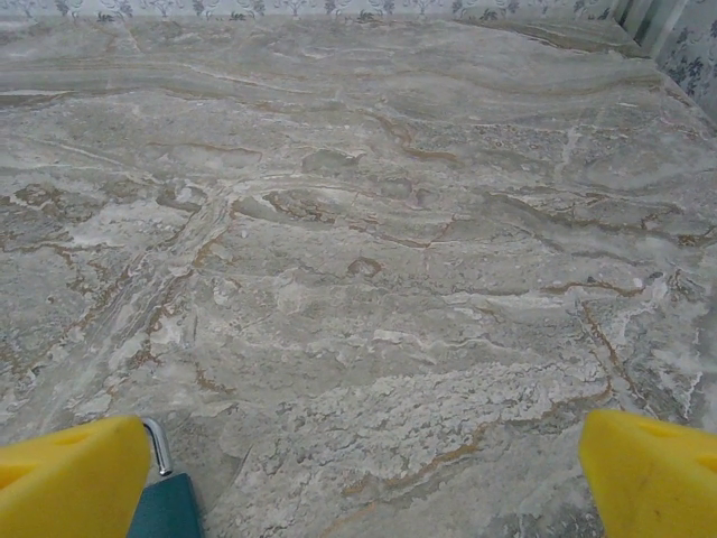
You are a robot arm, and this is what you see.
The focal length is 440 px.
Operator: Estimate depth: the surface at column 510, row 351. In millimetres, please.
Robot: Around 175 mm.
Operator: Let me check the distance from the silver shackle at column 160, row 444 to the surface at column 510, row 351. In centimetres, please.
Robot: About 13.4 cm apart.
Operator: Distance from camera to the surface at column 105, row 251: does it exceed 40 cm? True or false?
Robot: false
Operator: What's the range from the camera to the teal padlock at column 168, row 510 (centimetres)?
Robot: It's 13.3 cm away.
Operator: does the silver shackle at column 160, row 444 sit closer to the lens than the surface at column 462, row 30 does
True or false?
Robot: true
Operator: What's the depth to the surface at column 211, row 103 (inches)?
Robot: Maybe 11.1 in.
